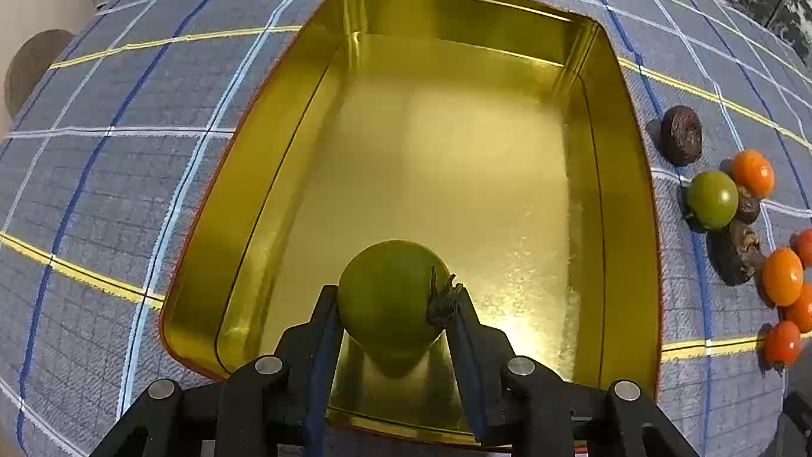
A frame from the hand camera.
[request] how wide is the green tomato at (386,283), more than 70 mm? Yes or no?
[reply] No
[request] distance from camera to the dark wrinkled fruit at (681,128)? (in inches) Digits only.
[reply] 6.9
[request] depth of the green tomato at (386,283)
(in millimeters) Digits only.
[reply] 107
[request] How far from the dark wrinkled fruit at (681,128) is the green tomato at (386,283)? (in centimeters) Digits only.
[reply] 21.3
